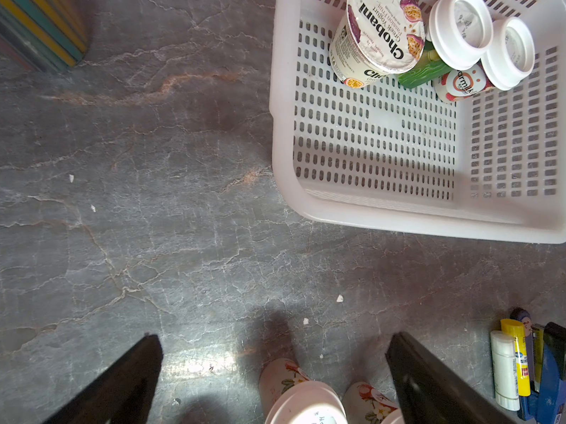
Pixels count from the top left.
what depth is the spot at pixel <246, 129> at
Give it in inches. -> 9.9
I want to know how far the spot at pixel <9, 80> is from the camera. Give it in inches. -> 7.3
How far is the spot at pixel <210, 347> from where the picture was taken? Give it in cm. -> 23.3
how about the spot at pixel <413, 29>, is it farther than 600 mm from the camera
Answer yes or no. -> No.
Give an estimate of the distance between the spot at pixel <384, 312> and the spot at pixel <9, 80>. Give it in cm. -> 43.1
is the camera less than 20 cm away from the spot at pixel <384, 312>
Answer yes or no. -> No.
